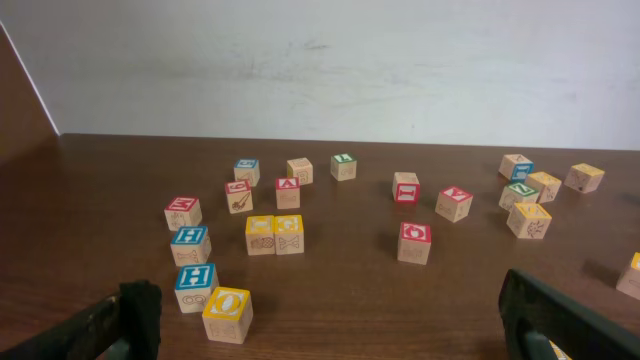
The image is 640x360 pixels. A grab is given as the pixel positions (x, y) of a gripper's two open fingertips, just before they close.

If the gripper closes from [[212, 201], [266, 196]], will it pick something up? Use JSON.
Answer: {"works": true}

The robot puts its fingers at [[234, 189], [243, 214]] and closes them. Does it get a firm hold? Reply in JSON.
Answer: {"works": true}

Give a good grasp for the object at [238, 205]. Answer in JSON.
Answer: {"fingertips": [[219, 204], [259, 197]]}

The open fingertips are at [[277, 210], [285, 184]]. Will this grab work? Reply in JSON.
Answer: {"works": true}

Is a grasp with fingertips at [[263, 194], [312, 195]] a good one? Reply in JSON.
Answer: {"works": true}

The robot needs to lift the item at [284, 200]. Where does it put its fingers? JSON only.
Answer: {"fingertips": [[269, 197], [306, 196]]}

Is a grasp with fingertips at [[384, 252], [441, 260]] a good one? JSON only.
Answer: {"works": true}

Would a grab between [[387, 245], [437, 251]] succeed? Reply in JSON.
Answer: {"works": true}

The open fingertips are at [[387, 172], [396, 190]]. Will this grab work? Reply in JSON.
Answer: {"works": false, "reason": "finger_hits_object"}

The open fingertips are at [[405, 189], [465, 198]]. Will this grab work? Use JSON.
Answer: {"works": false, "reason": "finger_hits_object"}

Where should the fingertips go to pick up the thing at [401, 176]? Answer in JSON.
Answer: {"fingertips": [[385, 191], [422, 193]]}

